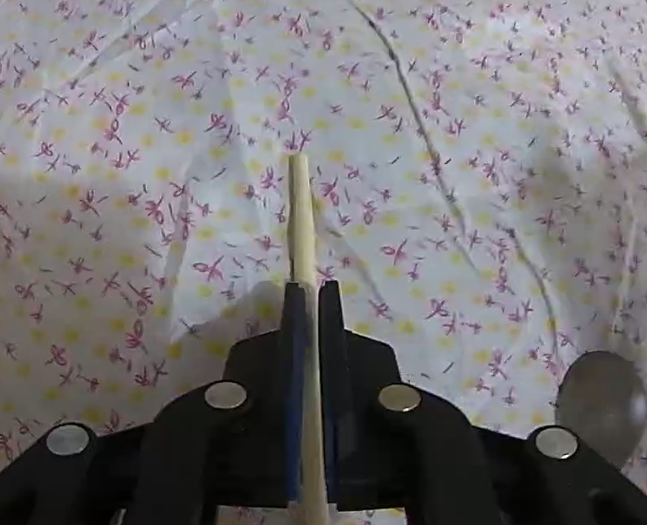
Q: What's the distance to the spot at pixel column 519, row 78 from the camera position, in millimeters? Digits only.
A: 174
Q: Depth reading at the spot at pixel column 640, row 209, in millimeters? Digits only.
A: 165
Q: Estimate how far from the lens the spot at pixel column 157, row 309 is. Answer in millimeters. Digits only.
A: 134
Q: What's the as-the-crow-flies distance from the spot at pixel column 157, row 309 to the spot at pixel column 640, row 209, in millimeters? Digits only.
A: 172
Q: Estimate the real-world distance between the spot at pixel column 625, row 312 and the spot at pixel column 568, row 522. Answer in millimeters. Digits only.
A: 120
